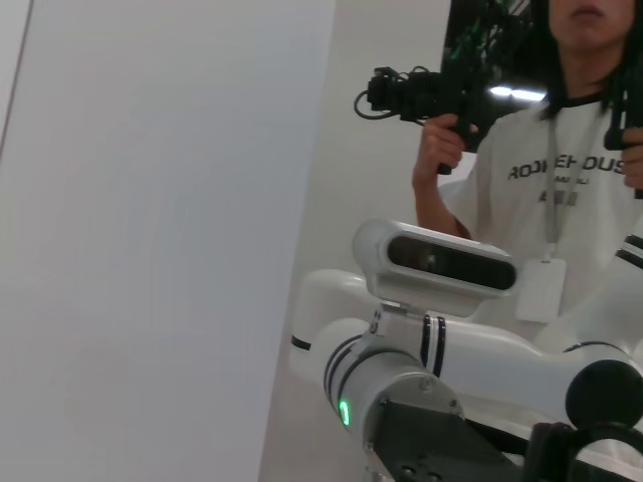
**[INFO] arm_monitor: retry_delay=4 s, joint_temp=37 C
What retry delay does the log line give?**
The log line gives a retry delay of 4 s.

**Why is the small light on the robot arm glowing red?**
The small light on the arm is actually glowing green, not red.

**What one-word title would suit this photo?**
Robotics

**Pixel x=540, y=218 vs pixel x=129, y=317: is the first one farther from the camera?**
Yes.

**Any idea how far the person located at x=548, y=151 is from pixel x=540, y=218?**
11.9 centimeters.

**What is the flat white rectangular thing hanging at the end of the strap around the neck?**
A badge or card holder

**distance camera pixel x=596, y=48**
101.7 centimeters.

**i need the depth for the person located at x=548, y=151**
108.3 centimeters.

